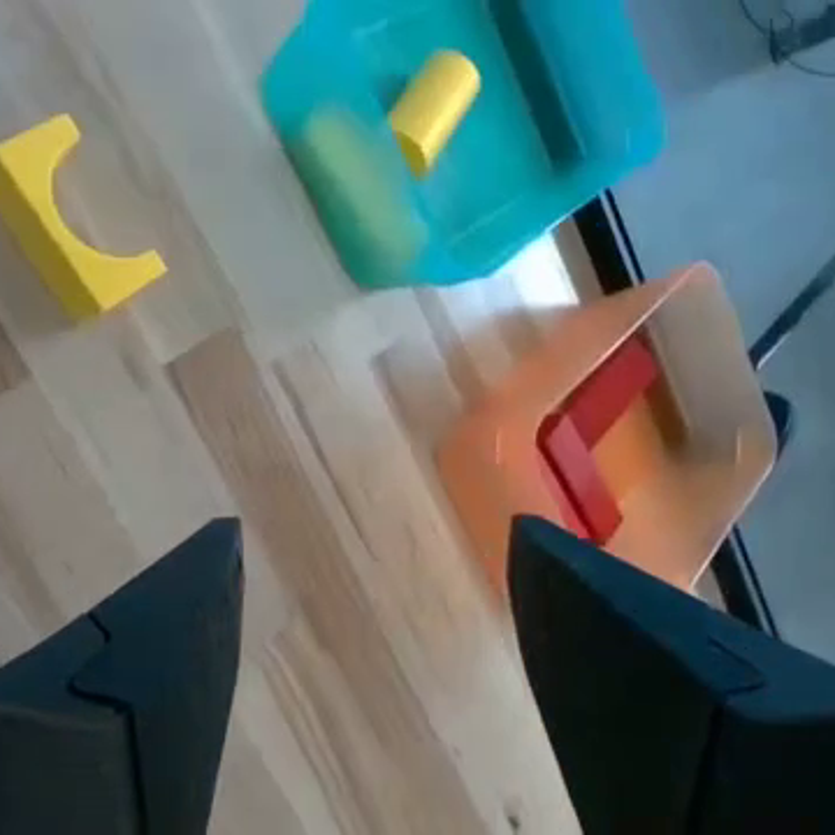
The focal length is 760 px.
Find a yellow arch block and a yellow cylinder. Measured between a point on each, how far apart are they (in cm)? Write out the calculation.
Yellow arch block: pixel (91, 277), depth ≈ 24.6 cm
Yellow cylinder: pixel (430, 107), depth ≈ 33.9 cm
Offset in the image plane ≈ 15.6 cm
Depth offset = 33.9 − 24.6 = 9.3 cm
Distance = √(offset in the image plane² + depth offset²) = √(15.6² + 9.3²) = 18.2 cm
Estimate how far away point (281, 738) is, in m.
0.309
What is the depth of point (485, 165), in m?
0.401
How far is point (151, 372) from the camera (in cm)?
28.9
